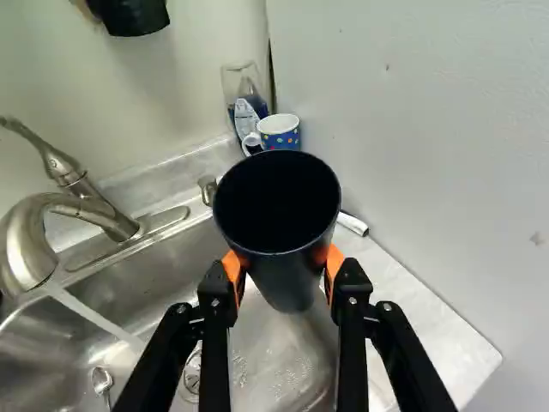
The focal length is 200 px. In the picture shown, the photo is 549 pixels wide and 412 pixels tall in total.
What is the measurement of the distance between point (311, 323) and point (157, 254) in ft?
1.224

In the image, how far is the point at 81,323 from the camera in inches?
17.07

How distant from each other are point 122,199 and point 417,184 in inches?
23.06

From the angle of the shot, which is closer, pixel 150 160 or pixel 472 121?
pixel 472 121

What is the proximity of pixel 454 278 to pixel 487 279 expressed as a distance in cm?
4.0

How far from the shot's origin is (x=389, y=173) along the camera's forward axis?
290 mm

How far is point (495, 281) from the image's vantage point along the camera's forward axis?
0.223m

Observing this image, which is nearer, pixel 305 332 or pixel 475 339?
pixel 475 339

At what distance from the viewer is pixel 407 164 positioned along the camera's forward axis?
260mm

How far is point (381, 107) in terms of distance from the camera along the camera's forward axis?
25.9 centimetres

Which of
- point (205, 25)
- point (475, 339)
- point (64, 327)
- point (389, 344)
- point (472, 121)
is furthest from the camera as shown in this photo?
point (64, 327)

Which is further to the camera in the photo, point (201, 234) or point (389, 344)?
point (201, 234)

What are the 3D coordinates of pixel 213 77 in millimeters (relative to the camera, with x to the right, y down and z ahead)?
(-150, -296, 443)

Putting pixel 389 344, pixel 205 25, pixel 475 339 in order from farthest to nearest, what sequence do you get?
pixel 205 25
pixel 475 339
pixel 389 344

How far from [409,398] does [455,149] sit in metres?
0.223

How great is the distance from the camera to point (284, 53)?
38.5cm

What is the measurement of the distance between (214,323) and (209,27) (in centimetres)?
50.6

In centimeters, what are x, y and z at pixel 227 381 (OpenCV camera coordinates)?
(-2.3, 7.1, 8.6)

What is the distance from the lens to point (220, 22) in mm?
387

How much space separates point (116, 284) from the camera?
43.9cm

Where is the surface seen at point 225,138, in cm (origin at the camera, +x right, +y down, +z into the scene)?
(-14.6, -19.2, 52.3)

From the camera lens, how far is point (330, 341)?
39.3cm

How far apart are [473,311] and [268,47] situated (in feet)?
1.968
